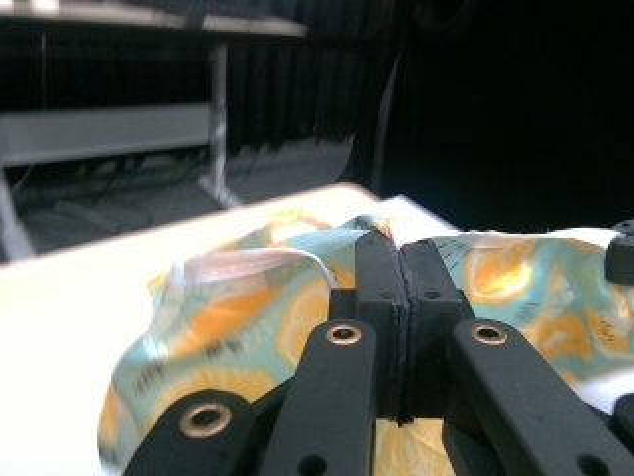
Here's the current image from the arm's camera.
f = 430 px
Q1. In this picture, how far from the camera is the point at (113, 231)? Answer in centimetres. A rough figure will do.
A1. Close to 170 cm.

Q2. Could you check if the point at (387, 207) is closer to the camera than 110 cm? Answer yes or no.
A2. Yes.

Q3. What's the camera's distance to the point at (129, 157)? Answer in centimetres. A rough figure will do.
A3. The depth is 202 cm.

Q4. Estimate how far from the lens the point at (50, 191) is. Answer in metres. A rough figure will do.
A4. About 1.87 m.

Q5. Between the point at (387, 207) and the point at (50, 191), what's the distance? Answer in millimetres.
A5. About 1757 mm, straight-line.

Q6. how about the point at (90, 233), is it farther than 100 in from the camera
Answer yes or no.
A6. No.

